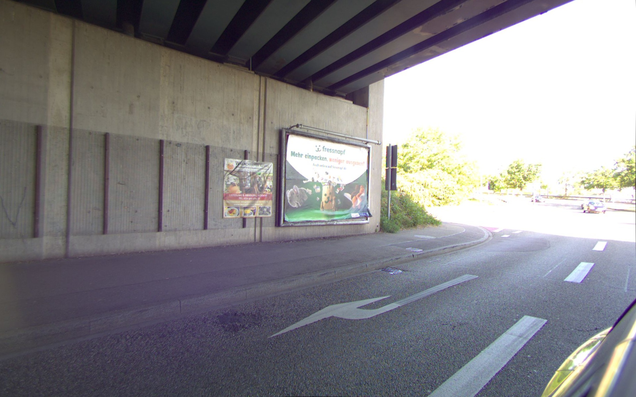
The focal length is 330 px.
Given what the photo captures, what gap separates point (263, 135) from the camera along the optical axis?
9153 millimetres

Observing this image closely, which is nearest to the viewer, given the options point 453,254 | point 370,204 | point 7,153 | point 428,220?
point 7,153

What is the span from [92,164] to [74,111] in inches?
40.4

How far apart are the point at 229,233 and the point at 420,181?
46036mm

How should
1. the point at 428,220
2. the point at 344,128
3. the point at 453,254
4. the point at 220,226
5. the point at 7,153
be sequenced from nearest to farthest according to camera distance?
the point at 7,153, the point at 220,226, the point at 453,254, the point at 344,128, the point at 428,220

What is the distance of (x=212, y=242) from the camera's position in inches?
323

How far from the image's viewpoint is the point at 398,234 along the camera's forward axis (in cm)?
1155

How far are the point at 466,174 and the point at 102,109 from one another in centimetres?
5535

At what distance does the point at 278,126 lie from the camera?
31.0 feet

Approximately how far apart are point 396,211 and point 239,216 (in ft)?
28.9

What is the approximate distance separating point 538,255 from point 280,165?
758 cm

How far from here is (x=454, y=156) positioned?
5532cm

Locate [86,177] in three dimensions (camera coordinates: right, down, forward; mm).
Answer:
(-4494, -334, 6515)

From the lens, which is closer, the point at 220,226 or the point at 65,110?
the point at 65,110

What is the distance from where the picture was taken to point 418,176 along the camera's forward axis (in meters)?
48.6

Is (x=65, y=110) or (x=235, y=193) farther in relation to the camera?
(x=235, y=193)

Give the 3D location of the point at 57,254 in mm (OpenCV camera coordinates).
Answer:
(-4895, 1099, 6268)

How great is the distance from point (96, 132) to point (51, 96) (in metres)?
0.90

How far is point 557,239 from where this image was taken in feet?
42.7

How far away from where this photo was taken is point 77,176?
6411 millimetres

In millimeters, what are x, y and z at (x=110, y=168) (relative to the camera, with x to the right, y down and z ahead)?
(-4185, -526, 6762)

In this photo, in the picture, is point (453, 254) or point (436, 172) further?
point (436, 172)

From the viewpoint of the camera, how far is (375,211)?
12.3 m
